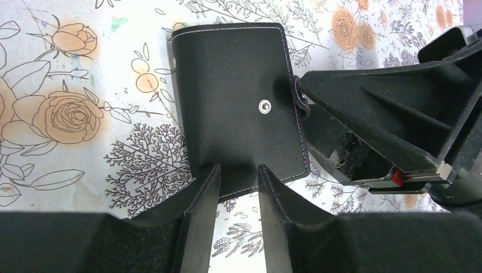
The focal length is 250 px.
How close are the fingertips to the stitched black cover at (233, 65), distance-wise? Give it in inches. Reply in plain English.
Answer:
The stitched black cover at (233, 65) is located 2.5 inches from the end effector's fingertips.
